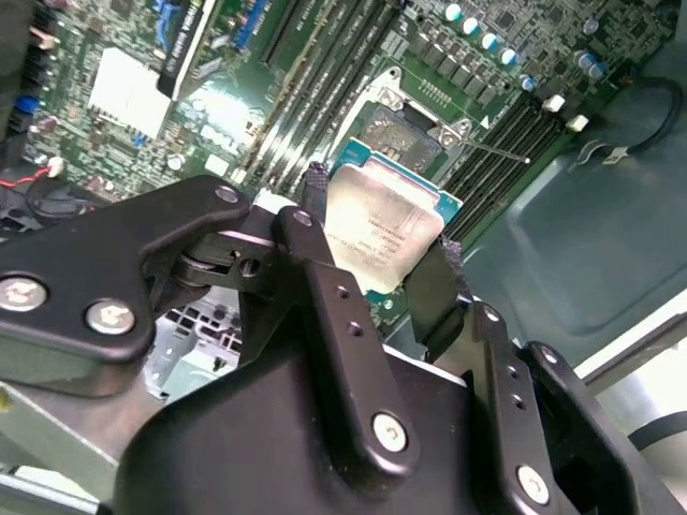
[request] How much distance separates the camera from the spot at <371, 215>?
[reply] 14.0 centimetres
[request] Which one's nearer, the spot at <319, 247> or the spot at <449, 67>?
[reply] the spot at <319, 247>
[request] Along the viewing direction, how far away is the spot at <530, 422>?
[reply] 8.0 centimetres
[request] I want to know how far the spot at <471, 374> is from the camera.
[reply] 9.6 centimetres
